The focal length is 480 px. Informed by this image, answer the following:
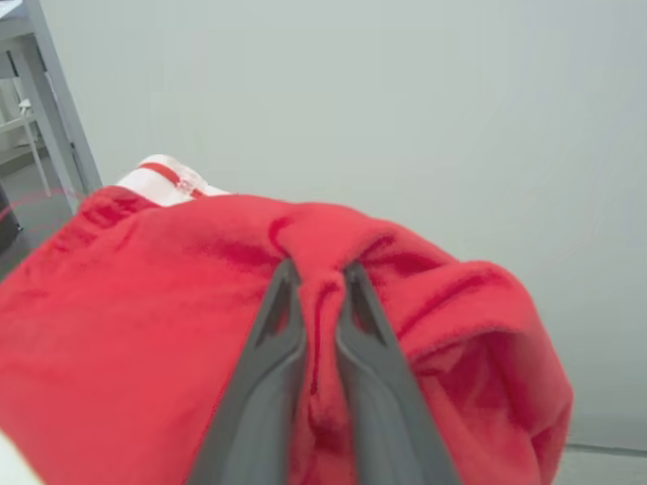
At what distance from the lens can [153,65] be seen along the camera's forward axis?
65.0cm

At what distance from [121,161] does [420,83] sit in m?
0.469

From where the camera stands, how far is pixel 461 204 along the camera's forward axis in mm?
620

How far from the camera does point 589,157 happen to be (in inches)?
21.52

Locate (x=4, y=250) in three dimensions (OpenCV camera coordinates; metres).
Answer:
(-1.266, 0.031, 1.889)

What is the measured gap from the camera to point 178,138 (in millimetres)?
695

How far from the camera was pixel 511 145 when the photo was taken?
1.858 ft

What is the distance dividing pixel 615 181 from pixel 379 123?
0.943 ft

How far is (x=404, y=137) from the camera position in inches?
23.63

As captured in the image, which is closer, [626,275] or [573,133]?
[573,133]

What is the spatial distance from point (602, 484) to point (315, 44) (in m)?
0.550

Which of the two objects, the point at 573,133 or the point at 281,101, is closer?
the point at 573,133

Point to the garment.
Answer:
(128,363)

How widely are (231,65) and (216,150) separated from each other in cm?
12.4

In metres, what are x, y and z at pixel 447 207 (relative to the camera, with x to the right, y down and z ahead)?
(0.163, -0.046, 0.628)

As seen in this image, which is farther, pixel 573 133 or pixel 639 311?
pixel 639 311

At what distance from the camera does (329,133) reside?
2.055ft

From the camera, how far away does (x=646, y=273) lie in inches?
23.25
